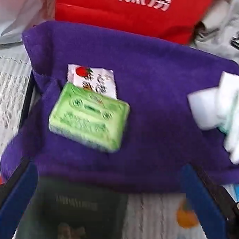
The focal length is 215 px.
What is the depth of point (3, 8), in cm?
22.3
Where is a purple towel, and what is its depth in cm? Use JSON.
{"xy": [158, 142], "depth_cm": 25.3}
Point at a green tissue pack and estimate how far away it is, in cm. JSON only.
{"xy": [89, 121], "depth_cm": 21.0}
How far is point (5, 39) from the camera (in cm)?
26.2
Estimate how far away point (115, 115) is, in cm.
22.2
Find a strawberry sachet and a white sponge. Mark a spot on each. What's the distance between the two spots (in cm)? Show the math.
Strawberry sachet: at (92, 76), depth: about 27.2 cm
White sponge: at (200, 104), depth: about 26.4 cm
Difference in the image plane: about 14.6 cm
Depth difference = 27.2 - 26.4 = 0.8 cm
Straight-line distance = sqrt(difference in the image plane^2 + depth difference^2) = sqrt(14.6^2 + 0.8^2) = 14.6 cm
